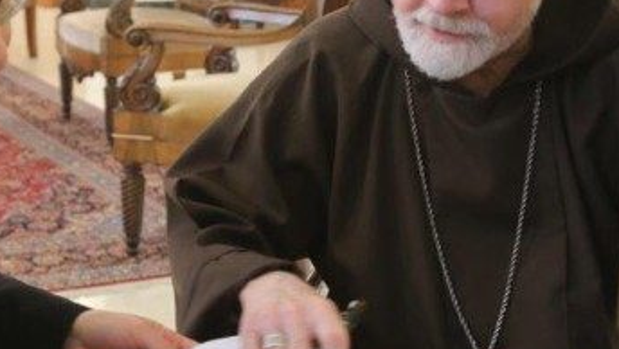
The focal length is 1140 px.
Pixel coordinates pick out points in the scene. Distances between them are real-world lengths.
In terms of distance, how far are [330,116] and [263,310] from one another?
1.67 feet

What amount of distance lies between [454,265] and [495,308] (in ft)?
0.28

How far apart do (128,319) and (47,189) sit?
3092 millimetres

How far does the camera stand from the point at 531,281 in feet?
5.24

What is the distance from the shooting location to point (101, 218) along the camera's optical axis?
400 cm

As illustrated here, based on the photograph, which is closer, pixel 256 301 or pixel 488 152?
pixel 256 301

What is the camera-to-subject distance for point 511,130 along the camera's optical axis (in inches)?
64.3

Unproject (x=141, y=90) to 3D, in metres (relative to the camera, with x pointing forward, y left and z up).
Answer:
(3.48, 0.52, 0.26)

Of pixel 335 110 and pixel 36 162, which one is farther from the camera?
pixel 36 162

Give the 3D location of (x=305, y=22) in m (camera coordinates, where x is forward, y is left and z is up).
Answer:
(3.71, 0.02, 0.50)

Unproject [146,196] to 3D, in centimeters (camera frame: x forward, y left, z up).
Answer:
(433, 62, -9)

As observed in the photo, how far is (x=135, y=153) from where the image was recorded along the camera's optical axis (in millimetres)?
3504

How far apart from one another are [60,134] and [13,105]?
658 mm

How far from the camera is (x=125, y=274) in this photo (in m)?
3.50

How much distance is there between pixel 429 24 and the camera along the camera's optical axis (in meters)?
1.56

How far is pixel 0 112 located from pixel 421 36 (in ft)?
14.0

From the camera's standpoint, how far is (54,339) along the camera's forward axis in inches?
52.5

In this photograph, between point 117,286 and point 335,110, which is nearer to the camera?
point 335,110

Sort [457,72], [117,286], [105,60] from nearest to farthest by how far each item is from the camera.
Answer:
[457,72] → [117,286] → [105,60]

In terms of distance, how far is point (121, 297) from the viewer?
3.34 metres

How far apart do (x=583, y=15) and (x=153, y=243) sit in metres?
2.41

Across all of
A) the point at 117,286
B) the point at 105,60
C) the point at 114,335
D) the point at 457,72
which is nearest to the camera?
the point at 114,335

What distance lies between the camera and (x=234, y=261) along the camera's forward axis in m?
1.44
